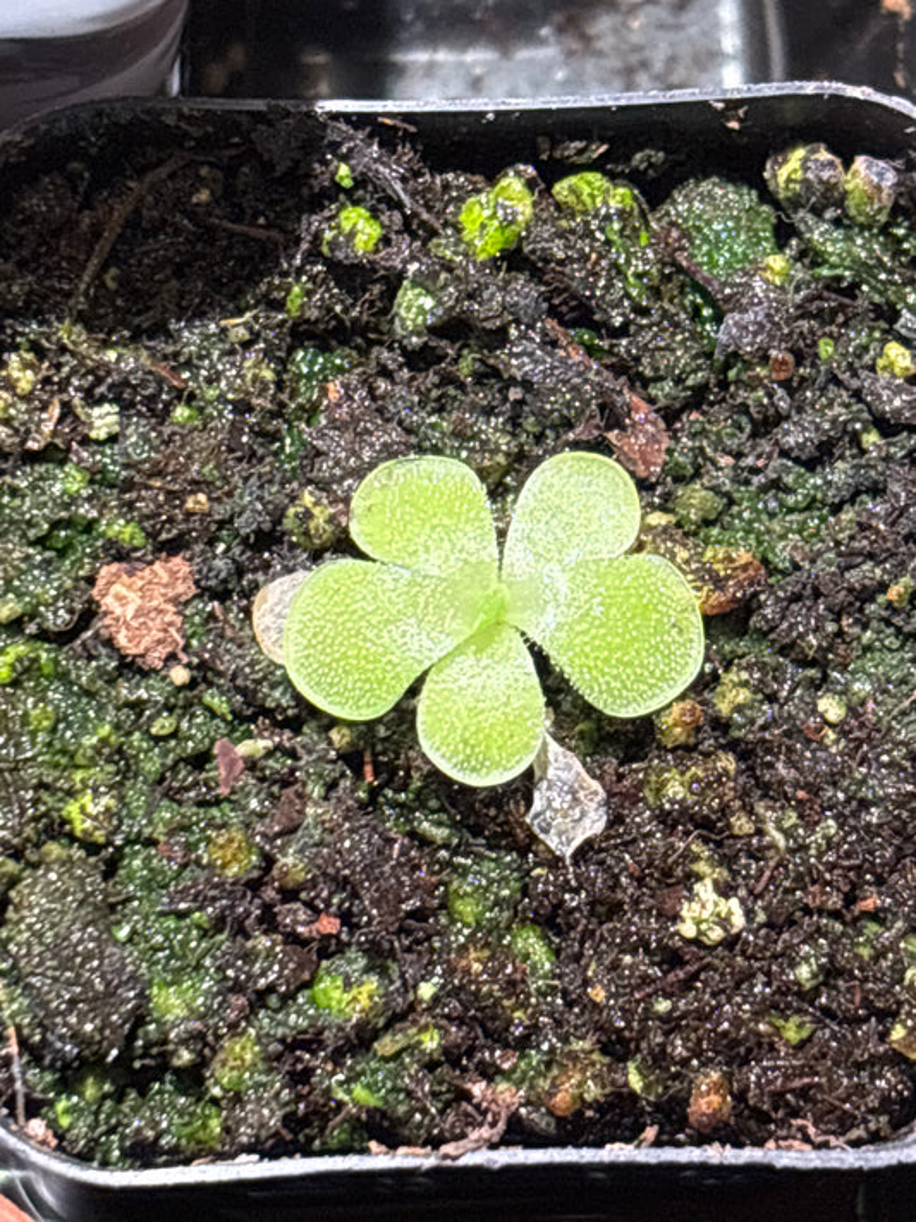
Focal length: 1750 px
The tiny green sprout at pixel (490, 609) less wide than 44 mm? Yes or no? -> yes
